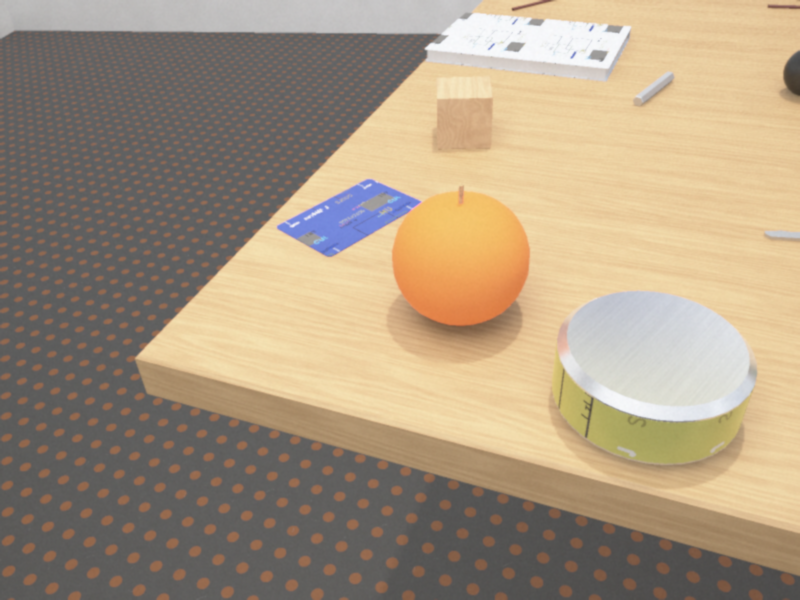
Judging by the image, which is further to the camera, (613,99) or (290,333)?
(613,99)

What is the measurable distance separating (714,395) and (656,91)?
395 millimetres

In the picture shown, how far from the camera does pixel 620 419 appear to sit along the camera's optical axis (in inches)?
11.88

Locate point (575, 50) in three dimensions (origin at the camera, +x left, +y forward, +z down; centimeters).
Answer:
(-16.3, 68.2, -23.2)

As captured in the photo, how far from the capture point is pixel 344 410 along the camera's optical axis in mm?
349

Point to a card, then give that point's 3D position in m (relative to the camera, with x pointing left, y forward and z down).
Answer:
(348, 217), at (0.034, 0.485, -0.054)

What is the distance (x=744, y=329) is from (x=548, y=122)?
268mm

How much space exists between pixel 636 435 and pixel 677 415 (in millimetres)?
19

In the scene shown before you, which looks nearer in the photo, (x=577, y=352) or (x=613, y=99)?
(x=577, y=352)

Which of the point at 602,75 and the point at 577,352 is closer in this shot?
the point at 577,352

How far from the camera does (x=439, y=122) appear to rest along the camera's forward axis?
54.6cm

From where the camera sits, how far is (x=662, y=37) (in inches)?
28.94

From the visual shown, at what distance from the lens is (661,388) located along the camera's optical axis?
0.302 meters

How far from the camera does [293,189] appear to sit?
8.056 ft

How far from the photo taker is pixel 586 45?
691mm

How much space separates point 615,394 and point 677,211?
21.9cm

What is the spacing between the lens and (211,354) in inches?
15.10

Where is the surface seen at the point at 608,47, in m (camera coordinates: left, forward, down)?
(-0.194, 0.684, -0.235)
